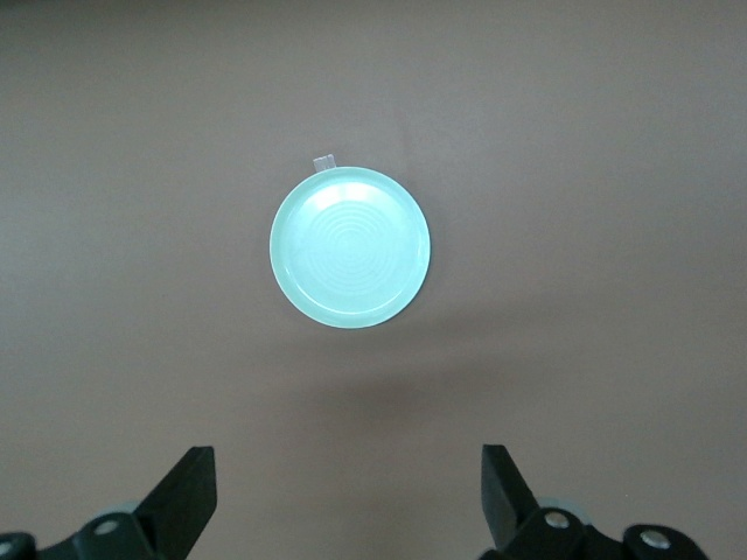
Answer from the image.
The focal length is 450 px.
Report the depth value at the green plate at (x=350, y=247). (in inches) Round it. Around 21 inches.
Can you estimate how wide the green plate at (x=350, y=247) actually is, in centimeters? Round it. Around 19 centimeters.
